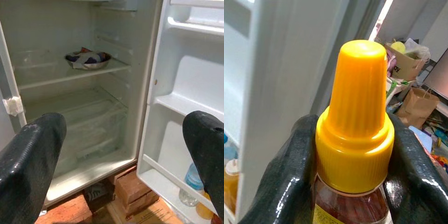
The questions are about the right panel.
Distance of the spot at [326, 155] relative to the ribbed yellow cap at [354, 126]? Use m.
Best guess: 0.015 m.
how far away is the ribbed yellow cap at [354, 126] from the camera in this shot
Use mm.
61 mm.
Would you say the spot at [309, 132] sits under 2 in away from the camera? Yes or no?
no
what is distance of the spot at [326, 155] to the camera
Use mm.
66 mm or so.
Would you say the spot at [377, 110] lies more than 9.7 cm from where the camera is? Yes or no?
no
